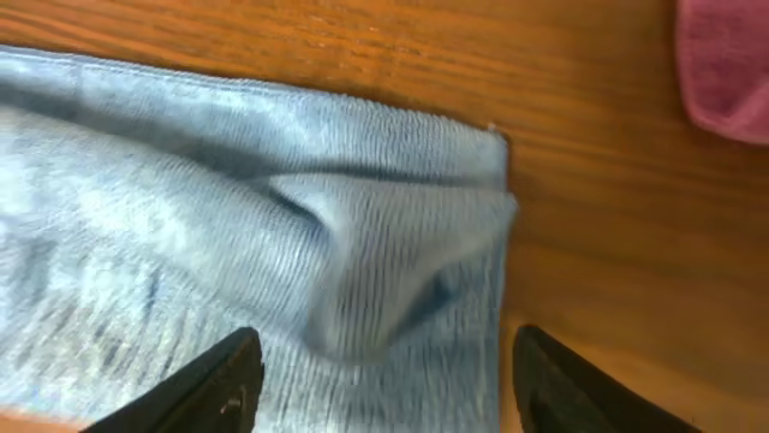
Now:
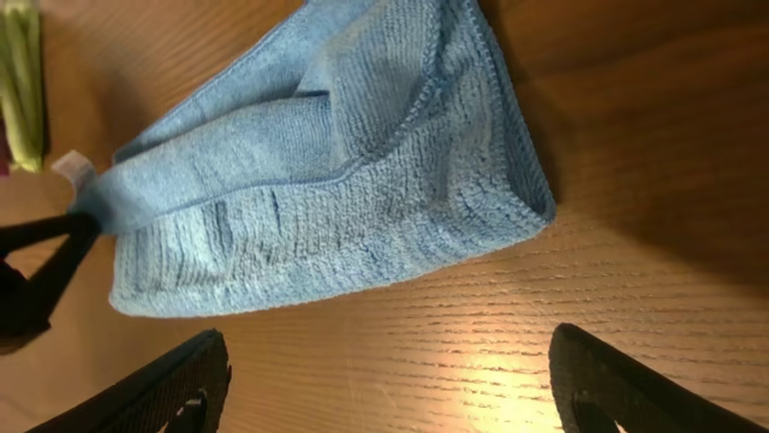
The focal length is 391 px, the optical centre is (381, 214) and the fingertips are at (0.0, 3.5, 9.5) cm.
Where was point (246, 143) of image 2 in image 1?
[164, 209]
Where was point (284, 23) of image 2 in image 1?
[286, 91]
